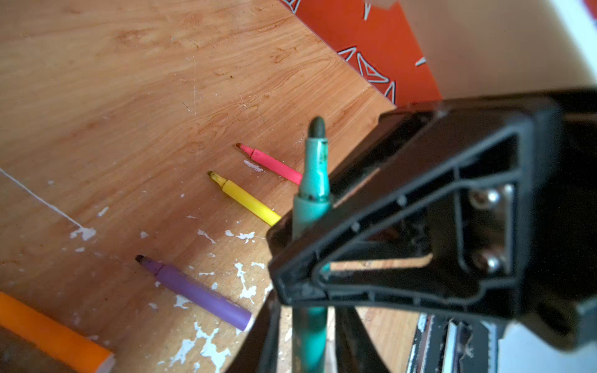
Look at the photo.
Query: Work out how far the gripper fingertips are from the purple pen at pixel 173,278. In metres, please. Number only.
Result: 0.157
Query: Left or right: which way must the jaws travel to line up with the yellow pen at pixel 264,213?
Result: left
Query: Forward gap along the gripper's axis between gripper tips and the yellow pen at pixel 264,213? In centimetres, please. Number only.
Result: 14.8
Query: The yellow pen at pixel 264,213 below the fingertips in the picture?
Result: no
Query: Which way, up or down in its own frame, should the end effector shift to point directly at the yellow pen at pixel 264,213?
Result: down
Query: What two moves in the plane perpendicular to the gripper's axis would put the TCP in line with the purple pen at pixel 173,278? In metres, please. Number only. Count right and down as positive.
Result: [-0.118, 0.074]
